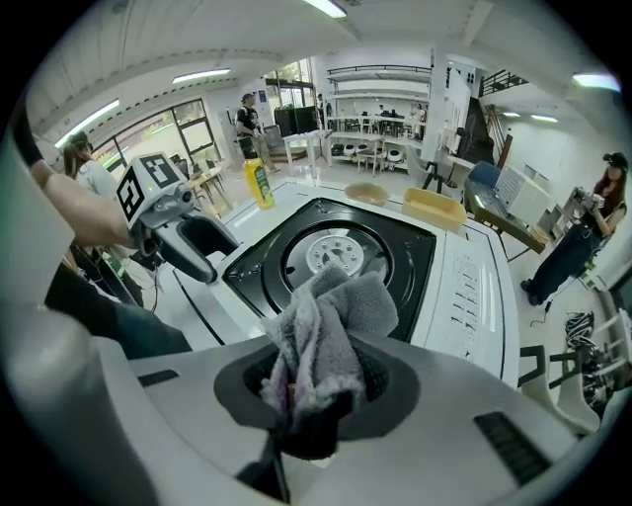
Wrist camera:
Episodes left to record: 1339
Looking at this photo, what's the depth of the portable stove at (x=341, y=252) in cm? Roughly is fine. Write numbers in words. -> nineteen centimetres
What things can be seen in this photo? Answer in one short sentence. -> A cloth held in a gripper, a black and white stove-like appliance, a bottle, two bowl-like containers, another handheld gripper, shelves, chairs and several people.
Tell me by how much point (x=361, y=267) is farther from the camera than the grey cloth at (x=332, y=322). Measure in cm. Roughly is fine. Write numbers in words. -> eight centimetres
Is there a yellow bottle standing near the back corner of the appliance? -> Yes, there is.
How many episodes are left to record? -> 1339 episodes
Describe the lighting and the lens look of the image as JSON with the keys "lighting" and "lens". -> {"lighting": "bright indoor ceiling lights with some daylight from windows", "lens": "wide fisheye view with dark corners"}
